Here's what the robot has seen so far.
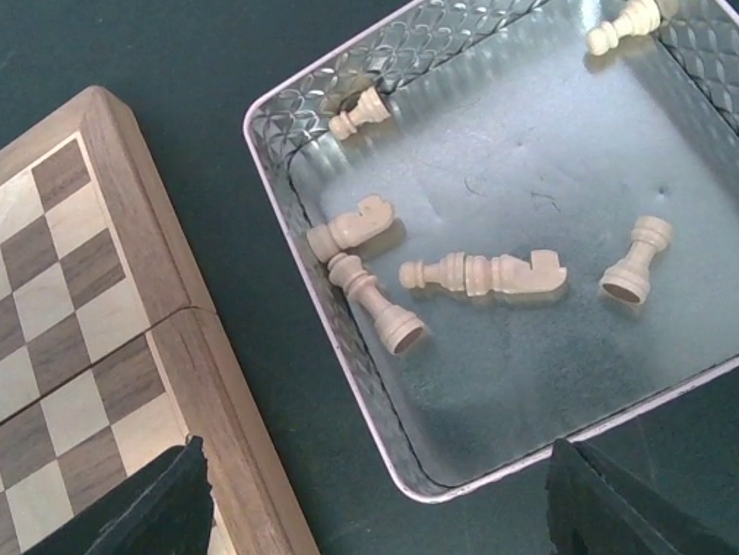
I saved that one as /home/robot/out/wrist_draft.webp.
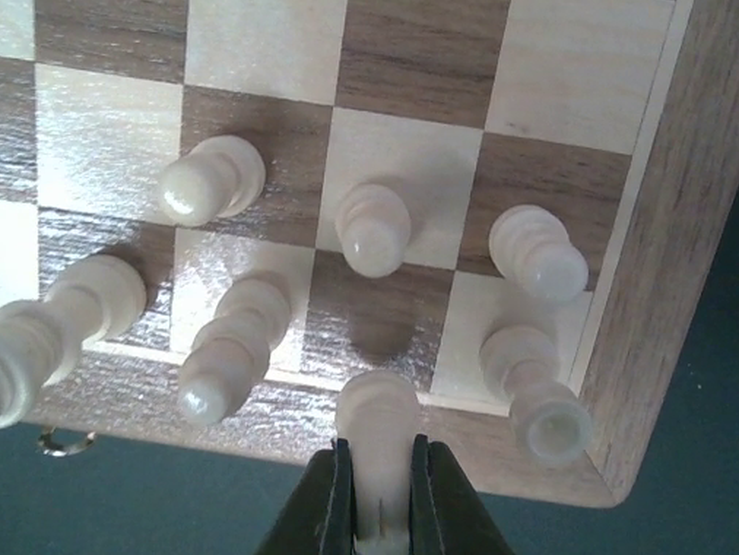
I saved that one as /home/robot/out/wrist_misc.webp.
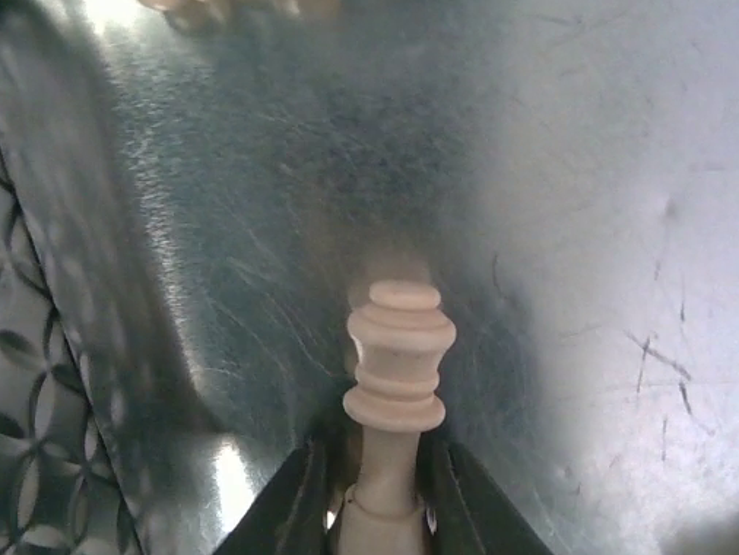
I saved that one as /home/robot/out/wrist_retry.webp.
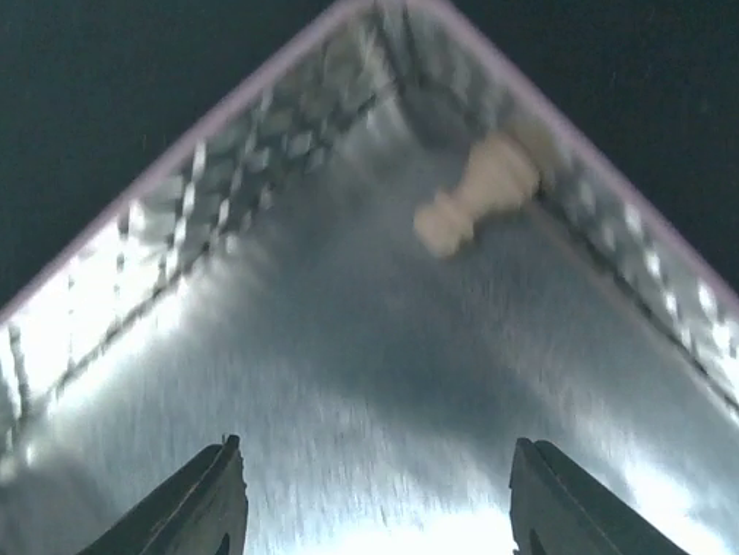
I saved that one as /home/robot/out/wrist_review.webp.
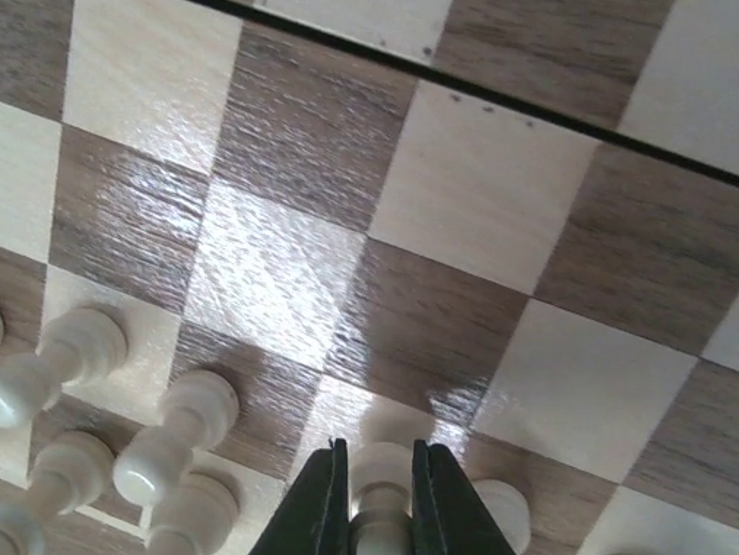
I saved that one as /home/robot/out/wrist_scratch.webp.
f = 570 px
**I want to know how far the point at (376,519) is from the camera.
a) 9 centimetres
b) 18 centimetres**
a)

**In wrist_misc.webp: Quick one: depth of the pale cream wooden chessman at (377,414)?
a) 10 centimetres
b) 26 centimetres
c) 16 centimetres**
a)

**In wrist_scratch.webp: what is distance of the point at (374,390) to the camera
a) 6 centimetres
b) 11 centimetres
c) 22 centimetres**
b)

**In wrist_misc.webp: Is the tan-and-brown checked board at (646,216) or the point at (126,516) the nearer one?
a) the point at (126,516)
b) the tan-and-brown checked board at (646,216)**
b)

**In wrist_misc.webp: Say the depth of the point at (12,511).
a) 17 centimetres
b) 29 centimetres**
a)

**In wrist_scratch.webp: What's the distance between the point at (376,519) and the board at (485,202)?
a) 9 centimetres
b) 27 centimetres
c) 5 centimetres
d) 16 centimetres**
c)

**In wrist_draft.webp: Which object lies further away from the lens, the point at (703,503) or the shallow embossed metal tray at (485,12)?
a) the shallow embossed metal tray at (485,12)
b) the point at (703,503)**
a)

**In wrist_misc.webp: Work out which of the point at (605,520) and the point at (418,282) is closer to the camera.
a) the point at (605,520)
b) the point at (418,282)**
b)

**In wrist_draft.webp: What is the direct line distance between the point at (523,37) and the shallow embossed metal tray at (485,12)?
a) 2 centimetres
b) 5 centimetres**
a)

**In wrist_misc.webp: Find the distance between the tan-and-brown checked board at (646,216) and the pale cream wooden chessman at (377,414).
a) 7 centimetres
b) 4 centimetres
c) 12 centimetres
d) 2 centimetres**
a)

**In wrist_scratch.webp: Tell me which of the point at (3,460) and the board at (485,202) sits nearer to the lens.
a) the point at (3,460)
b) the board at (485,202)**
b)

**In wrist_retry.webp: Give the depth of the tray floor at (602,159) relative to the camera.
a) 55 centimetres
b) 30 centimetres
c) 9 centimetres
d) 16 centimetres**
c)

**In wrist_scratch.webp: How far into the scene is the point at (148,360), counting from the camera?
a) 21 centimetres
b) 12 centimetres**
b)

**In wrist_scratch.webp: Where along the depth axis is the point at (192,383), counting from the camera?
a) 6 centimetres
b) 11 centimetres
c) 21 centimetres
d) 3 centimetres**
b)

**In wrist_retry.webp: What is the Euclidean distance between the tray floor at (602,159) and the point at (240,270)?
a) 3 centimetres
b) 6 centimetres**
b)

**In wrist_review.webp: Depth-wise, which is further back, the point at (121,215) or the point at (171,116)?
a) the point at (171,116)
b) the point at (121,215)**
a)

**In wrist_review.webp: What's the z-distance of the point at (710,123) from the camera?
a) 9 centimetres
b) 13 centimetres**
b)

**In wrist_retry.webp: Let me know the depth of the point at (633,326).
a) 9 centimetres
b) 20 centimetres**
a)

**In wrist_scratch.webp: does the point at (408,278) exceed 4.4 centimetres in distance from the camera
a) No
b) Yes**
b)

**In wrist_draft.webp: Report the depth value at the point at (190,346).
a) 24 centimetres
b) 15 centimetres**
a)

